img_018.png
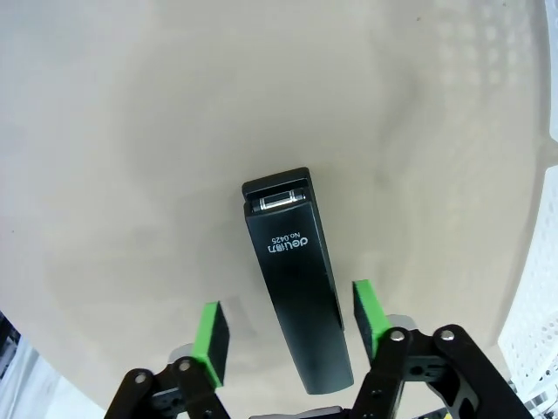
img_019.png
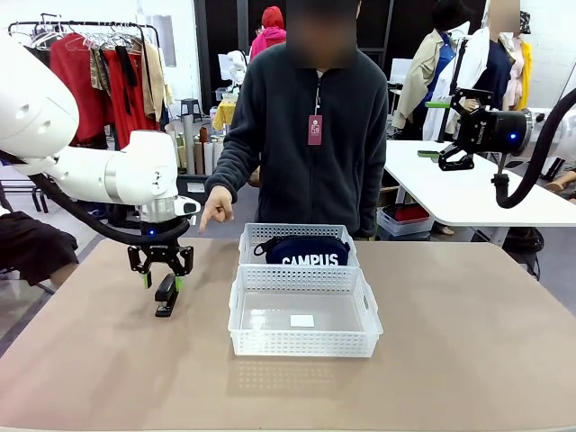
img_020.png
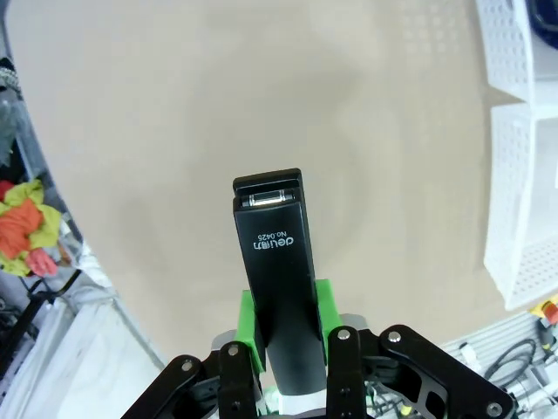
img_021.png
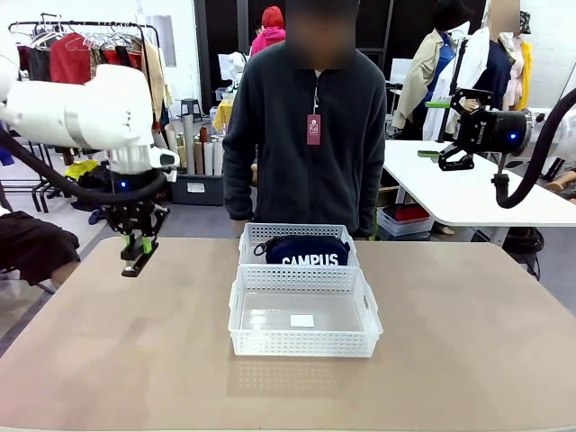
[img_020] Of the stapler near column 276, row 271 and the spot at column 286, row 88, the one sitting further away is the spot at column 286, row 88.
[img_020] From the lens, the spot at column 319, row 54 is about 22.7 centimeters away.
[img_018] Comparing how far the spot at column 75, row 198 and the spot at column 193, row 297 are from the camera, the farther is the spot at column 193, row 297.
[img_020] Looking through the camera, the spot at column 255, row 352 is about 11.0 centimeters away.
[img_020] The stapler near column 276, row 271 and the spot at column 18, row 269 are 159.1 centimeters apart.
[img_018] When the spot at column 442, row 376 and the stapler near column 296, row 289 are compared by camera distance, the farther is the stapler near column 296, row 289.
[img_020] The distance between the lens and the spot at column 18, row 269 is 114.1 centimeters.
